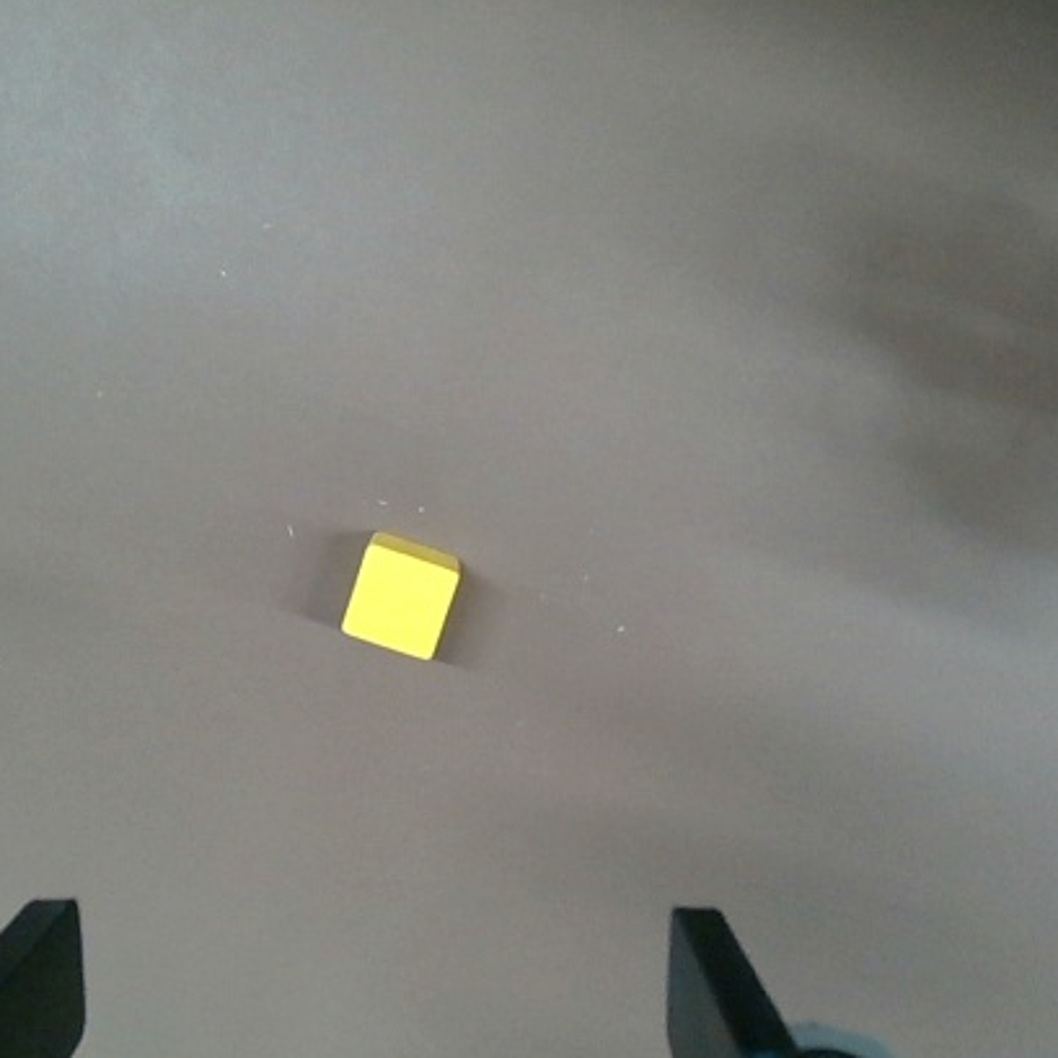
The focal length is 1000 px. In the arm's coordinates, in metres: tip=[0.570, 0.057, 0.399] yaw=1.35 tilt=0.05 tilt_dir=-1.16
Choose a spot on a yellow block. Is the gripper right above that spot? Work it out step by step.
Yellow block: at (402, 598)
Going straight down, the gripper lands at: (451, 584)
Error right in the image ~ -0.026 m
Error up in the image ~ -0.008 m
Image right, in the arm's axes = (cos(yaw), sin(yaw)) = (cos(1.35), sin(1.35)) = (0.219, 0.976)
Image up, in the arm's axes = (-sin(yaw), cos(yaw)) = (-0.976, 0.219)
Move = error right * image right + error up * image up = -0.026 * (0.219, 0.976) + (-0.008) * (-0.976, 0.219) = (0.002, -0.027) m
Goal = tip + move = (0.570, 0.057) + (0.002, -0.027) = (0.572, 0.030) m
Length of the move = sqrt(0.002**2 + (-0.027)**2) = 0.027 m
Lined up (within 0.02 m)? 0.027 >= 0.02, so no
